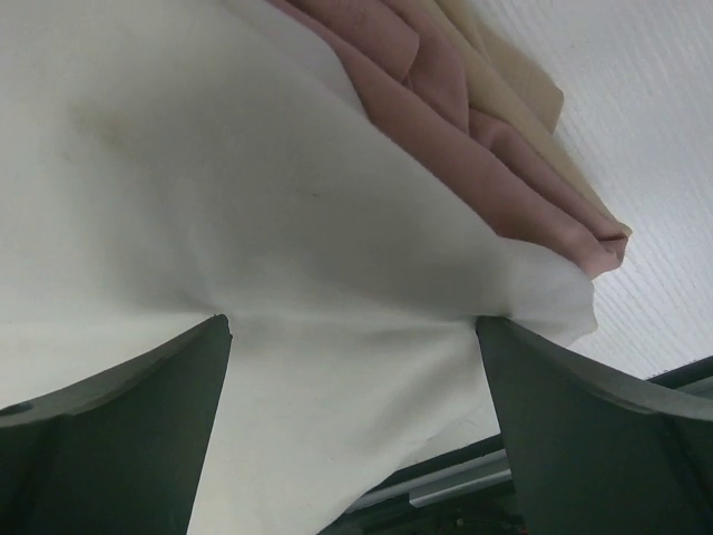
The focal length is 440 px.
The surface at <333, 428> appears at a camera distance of 18 cm.
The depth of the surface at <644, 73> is 15 cm.
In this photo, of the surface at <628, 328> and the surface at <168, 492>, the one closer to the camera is the surface at <168, 492>.
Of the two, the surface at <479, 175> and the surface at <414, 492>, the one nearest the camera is the surface at <479, 175>.
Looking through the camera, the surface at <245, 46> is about 11 cm away.
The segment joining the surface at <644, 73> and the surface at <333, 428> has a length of 18 cm.
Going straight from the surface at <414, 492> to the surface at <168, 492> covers 29 cm.
